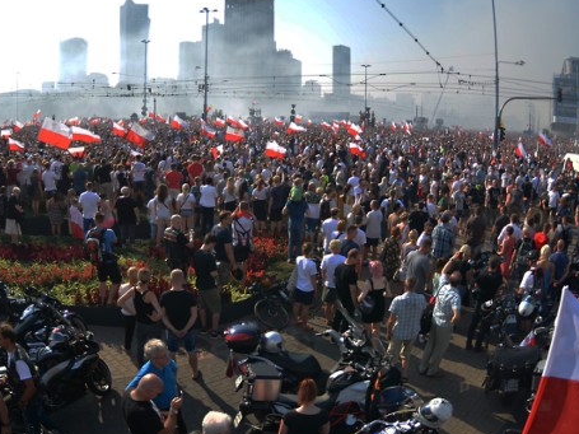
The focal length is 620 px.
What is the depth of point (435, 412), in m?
5.562
